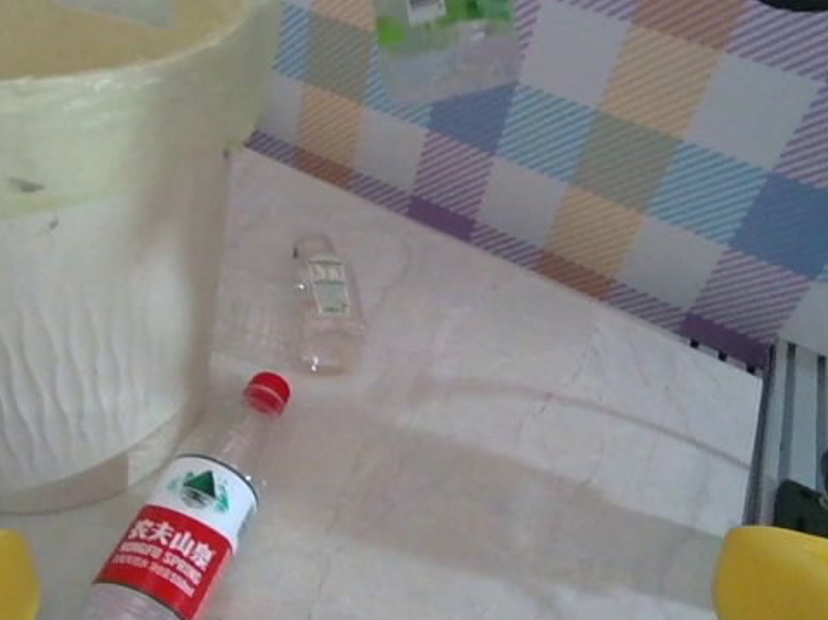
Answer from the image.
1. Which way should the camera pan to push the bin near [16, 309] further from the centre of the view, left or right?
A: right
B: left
A
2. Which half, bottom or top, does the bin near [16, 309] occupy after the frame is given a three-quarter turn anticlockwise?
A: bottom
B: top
B
